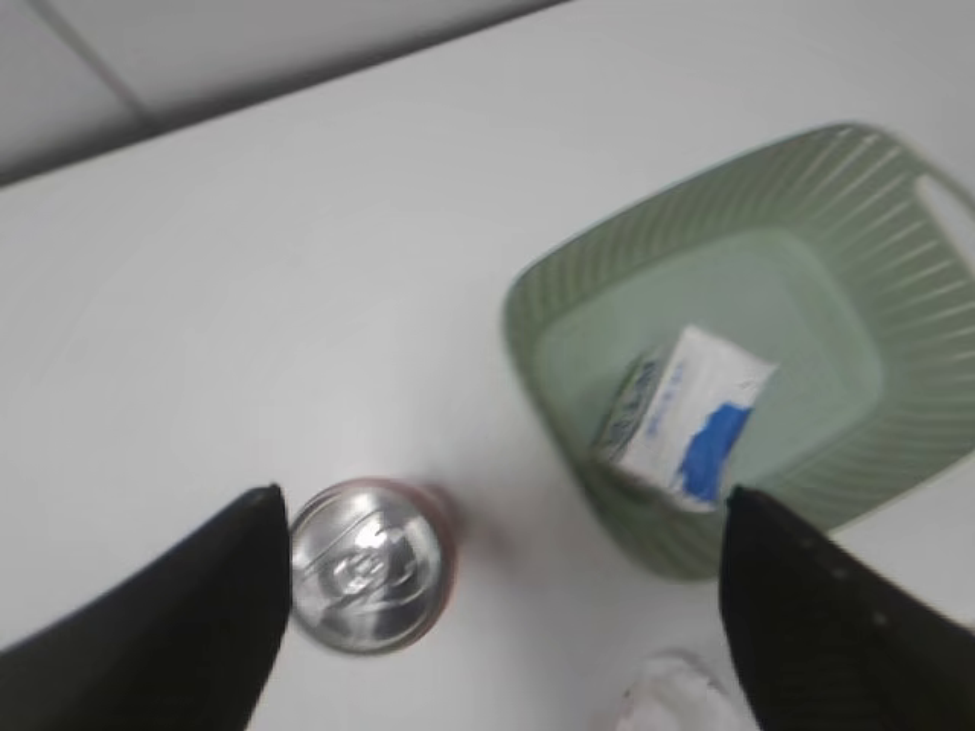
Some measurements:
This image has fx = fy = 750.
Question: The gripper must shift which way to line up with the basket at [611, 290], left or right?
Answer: right

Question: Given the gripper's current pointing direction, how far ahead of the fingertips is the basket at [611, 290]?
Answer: ~31.2 centimeters

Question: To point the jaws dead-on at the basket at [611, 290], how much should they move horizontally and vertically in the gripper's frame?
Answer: right 6.7 centimeters / down 5.5 centimeters

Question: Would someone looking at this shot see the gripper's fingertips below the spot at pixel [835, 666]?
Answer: no

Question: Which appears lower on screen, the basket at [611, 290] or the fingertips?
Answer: the fingertips

